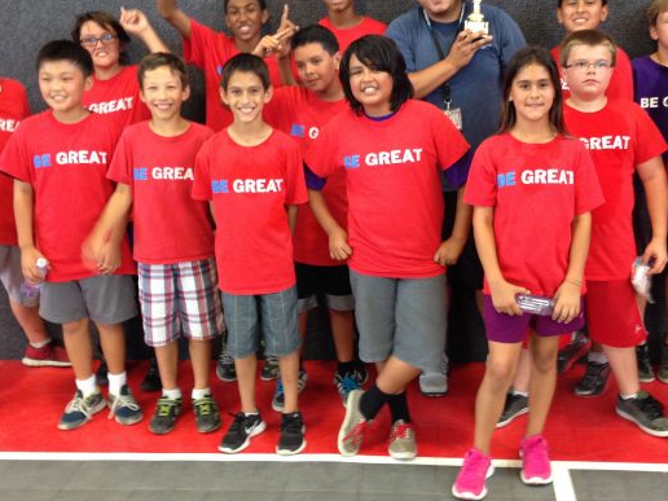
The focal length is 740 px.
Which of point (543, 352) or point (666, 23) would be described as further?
point (666, 23)

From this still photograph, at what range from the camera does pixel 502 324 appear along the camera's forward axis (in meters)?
2.23

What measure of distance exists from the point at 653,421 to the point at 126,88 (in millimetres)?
2404

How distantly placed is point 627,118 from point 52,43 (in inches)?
80.9

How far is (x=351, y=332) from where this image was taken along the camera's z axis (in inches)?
122

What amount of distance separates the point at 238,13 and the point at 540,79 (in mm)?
1437

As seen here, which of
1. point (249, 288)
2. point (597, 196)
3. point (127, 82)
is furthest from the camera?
point (127, 82)

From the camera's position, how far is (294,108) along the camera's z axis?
281cm

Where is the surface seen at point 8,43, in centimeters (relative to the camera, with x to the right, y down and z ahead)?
(-147, -94, 344)

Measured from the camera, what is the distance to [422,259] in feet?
7.92

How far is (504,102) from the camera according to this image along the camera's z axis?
87.4 inches

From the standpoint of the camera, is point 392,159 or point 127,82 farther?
point 127,82

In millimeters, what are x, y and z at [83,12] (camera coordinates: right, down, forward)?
(-1112, -1062, 3359)

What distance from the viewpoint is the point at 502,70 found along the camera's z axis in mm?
2666

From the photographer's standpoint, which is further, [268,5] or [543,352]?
[268,5]

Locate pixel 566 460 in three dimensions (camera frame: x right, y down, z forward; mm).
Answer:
(789, 712, 2486)

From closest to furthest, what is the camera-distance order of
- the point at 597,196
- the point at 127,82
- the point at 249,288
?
the point at 597,196, the point at 249,288, the point at 127,82

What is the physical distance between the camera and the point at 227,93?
251cm

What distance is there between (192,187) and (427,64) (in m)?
0.96

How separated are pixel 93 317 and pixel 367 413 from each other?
114cm

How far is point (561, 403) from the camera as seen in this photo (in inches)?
115

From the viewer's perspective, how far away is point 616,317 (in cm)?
255

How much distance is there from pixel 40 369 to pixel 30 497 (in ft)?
3.90
